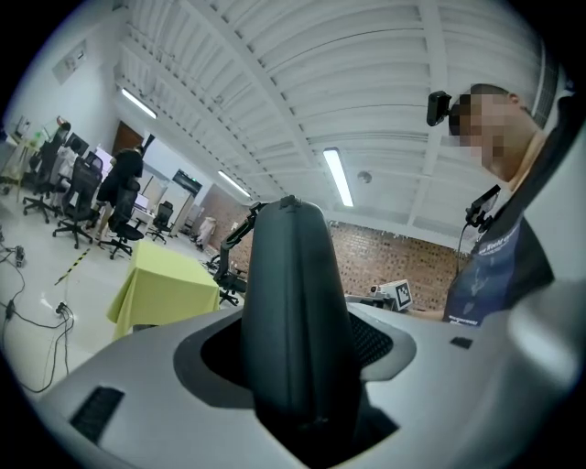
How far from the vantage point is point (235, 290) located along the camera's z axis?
204.6 centimetres

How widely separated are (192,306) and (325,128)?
7.894 feet

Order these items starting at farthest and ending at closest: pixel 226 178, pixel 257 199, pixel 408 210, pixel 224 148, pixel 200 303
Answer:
pixel 257 199, pixel 226 178, pixel 224 148, pixel 408 210, pixel 200 303

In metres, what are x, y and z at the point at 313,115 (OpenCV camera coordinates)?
(0.241, -1.558, 1.456)

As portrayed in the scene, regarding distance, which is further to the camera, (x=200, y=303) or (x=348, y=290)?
(x=348, y=290)

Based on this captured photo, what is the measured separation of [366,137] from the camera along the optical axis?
1.429 meters

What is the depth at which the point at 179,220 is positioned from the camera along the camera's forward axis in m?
4.236

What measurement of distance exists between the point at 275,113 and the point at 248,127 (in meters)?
0.927

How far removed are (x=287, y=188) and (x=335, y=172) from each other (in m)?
2.047

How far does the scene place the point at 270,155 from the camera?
2.551m

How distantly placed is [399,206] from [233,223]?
16.758 feet

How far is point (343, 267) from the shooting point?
2.538m

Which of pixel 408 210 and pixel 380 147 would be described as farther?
pixel 408 210

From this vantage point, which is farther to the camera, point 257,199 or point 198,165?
point 257,199

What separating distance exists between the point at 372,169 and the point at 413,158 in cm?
59.9

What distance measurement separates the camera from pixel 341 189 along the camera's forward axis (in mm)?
1972

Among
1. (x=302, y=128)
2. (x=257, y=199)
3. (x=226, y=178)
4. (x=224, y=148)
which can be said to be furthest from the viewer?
(x=257, y=199)

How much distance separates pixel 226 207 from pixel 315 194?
14.450 ft

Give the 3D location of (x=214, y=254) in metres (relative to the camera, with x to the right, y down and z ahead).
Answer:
(-2.921, 0.666, 4.618)

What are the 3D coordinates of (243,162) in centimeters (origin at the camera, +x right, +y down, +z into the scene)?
(-132.5, -188.0, 318.3)

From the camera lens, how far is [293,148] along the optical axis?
85.40 inches

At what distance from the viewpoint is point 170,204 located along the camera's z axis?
3319 millimetres

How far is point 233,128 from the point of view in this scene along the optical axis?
6.976ft
